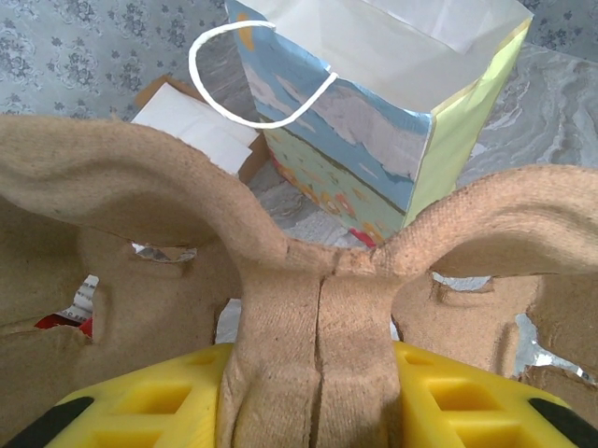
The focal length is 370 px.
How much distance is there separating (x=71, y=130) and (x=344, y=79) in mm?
200

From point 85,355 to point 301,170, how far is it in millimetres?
371

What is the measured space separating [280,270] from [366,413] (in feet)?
0.092

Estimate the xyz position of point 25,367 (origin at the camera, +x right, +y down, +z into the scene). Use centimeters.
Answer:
(-7.4, 3.8, 9.6)

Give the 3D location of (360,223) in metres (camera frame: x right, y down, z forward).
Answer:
(0.067, -0.001, 0.435)

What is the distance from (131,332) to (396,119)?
0.190m

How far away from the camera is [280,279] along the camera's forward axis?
6.5cm

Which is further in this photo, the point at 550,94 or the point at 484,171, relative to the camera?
the point at 550,94

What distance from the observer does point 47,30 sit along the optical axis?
471 millimetres

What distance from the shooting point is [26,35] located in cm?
45.5

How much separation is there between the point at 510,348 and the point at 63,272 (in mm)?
132

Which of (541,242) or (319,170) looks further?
(319,170)

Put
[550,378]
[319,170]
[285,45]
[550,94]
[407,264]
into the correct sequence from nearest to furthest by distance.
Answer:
1. [407,264]
2. [550,378]
3. [285,45]
4. [319,170]
5. [550,94]

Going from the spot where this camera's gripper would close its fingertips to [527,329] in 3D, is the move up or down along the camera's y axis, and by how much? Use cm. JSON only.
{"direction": "down", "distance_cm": 7.9}

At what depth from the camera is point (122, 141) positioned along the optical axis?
61mm

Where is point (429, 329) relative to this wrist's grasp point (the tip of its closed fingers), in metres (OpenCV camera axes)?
(0.034, -0.006, 0.009)

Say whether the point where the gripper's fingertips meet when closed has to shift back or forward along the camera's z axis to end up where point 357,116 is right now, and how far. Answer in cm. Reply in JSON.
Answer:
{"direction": "forward", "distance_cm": 16.4}

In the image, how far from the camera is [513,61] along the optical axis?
258 millimetres

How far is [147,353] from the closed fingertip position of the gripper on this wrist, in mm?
47

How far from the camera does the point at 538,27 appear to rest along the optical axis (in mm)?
613

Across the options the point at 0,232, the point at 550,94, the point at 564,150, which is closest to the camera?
the point at 0,232

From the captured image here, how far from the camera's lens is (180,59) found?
669 millimetres

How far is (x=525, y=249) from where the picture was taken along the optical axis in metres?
0.075

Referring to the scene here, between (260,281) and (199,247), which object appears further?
(199,247)

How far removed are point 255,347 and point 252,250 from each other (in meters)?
0.017

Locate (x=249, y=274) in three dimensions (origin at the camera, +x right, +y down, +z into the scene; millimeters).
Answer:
(-10, 9, 66)

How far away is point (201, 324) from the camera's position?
0.325 ft
